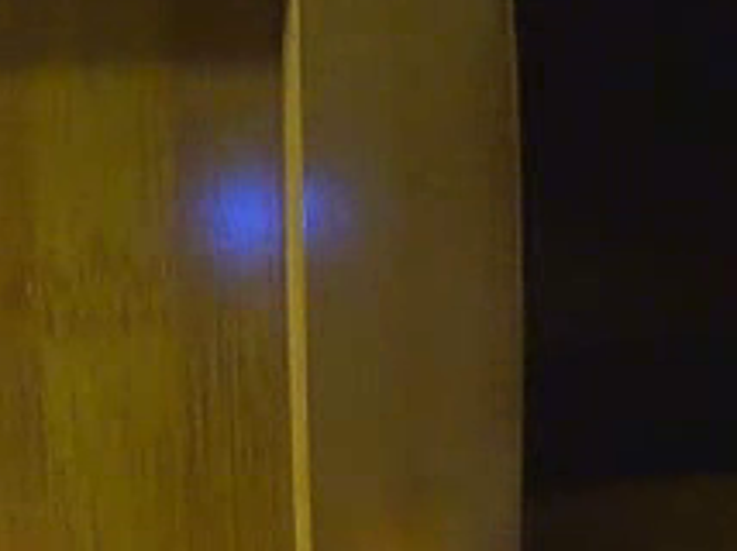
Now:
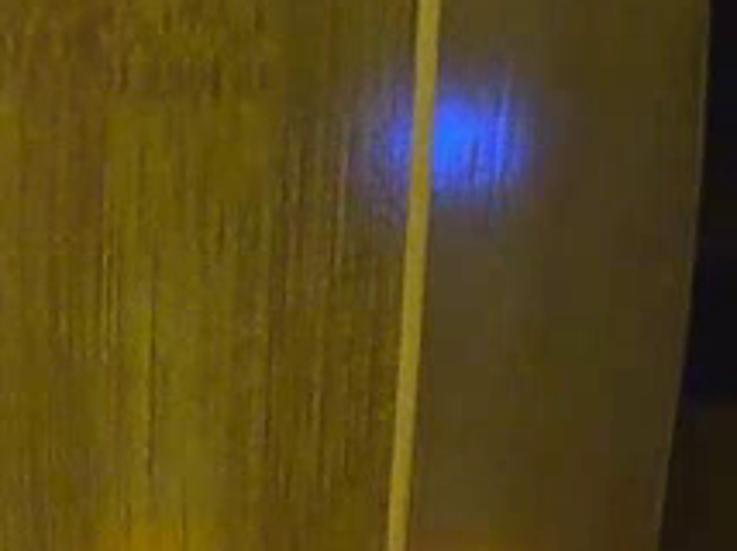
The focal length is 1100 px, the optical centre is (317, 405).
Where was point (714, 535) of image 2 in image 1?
out of view
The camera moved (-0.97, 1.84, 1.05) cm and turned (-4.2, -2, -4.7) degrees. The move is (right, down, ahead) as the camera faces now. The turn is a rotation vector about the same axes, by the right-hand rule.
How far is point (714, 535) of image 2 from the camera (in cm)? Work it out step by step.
In image 1: out of view, so can't triangulate
Depth by eye ≈ 30.0 cm
